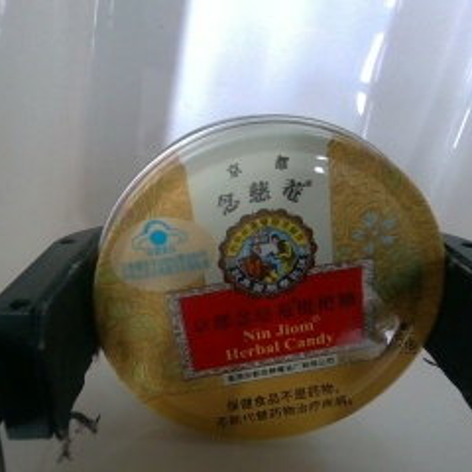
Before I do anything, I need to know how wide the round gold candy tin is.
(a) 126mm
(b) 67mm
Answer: (b)
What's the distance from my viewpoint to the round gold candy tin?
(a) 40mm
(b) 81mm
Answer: (b)
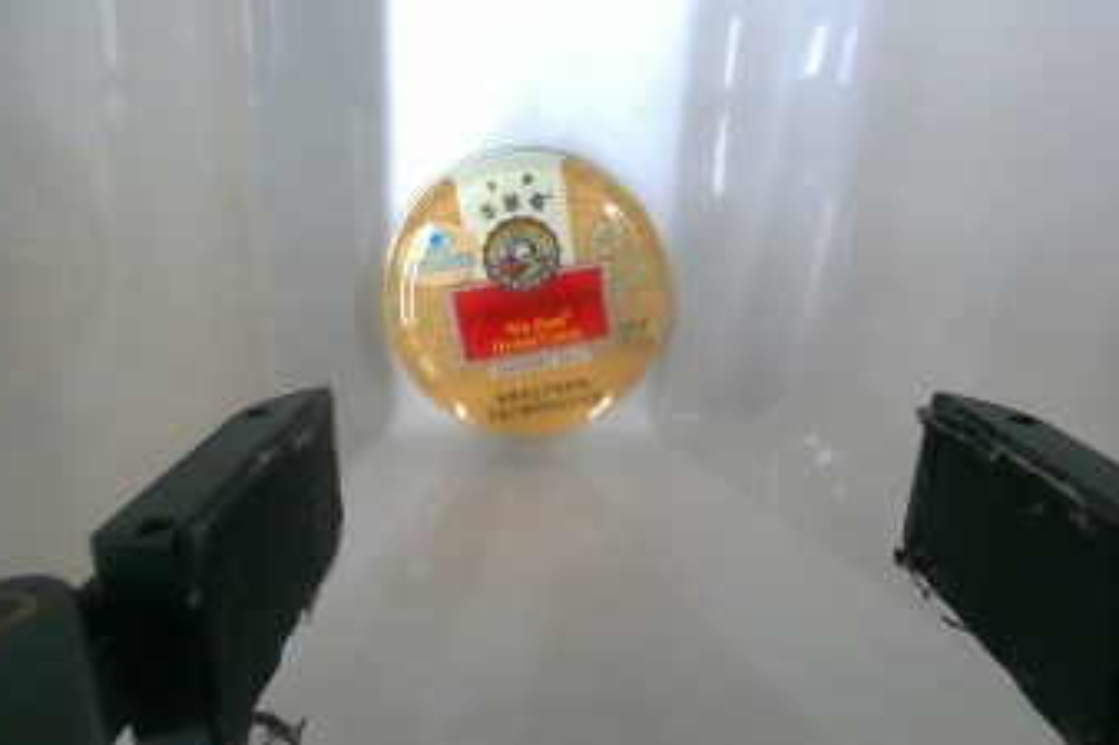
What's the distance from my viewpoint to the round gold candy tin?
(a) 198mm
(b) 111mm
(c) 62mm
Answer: (a)
